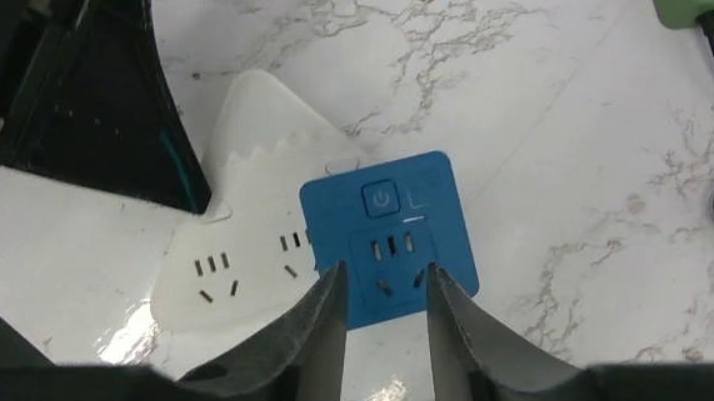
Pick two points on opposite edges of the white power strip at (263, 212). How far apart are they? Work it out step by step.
Real size: about 11.9 cm
Endpoints: (220, 326), (305, 105)
Size in pixels = sqrt((305 - 220)^2 + (326 - 105)^2) = 237 px
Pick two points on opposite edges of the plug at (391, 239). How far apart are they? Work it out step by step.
Real size: about 6.5 cm
Endpoints: (315, 259), (463, 222)
Size in pixels = sqrt((463 - 315)^2 + (259 - 222)^2) = 153 px
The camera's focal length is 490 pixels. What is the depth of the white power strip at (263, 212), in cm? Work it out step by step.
Depth = focal length * real size / size in pixels = 490 * 11.9 / 237 = 24.6 cm
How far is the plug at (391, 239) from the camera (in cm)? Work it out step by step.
Depth = focal length * real size / size in pixels = 490 * 6.5 / 153 = 20.8 cm
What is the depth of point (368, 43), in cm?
30.5
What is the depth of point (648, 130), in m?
0.317
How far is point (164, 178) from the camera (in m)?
0.206
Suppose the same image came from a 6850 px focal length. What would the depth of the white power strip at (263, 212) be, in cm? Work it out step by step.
Depth = focal length * real size / size in pixels = 6850 * 11.9 / 237 = 343.9 cm
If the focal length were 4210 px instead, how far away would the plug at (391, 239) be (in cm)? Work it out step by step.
Depth = focal length * real size / size in pixels = 4210 * 6.5 / 153 = 178.9 cm
